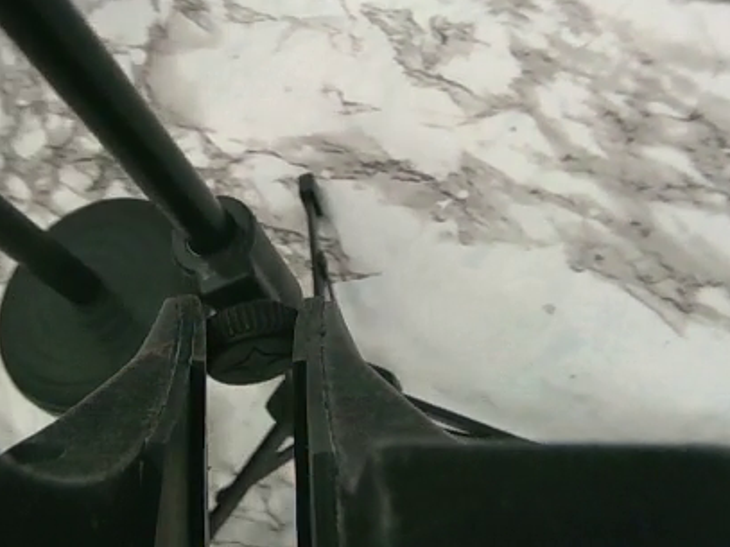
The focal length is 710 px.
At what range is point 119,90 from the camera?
0.101 m

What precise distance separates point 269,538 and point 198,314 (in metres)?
0.169

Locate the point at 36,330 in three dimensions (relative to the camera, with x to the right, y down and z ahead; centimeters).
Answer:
(-15.1, 2.7, 31.2)

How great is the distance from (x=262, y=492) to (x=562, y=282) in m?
0.145

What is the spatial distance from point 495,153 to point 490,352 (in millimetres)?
94

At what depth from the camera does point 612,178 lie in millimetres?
307

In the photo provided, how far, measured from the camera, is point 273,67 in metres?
0.375

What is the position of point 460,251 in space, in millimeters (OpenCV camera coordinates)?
(40, -10, 307)

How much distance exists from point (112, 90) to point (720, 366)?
24.2cm

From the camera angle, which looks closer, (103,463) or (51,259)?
(103,463)

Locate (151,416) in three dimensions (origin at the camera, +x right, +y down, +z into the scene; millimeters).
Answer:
(-26, 17, 84)

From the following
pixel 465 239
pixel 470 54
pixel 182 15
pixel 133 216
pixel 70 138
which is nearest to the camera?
pixel 465 239

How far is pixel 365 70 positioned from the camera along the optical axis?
36.2 centimetres

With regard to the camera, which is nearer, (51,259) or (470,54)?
(51,259)

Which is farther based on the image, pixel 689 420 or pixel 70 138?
pixel 70 138

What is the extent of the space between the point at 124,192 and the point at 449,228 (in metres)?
0.171

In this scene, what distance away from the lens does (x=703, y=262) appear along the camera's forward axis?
28.5 cm

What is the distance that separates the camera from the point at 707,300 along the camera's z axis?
278mm

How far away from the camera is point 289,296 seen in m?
0.151

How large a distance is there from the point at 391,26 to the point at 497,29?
55 mm

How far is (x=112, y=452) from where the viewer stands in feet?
0.238

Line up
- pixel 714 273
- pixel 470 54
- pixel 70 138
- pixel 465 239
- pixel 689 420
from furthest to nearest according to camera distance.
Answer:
pixel 70 138 → pixel 470 54 → pixel 465 239 → pixel 714 273 → pixel 689 420

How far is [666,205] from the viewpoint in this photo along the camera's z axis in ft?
0.977
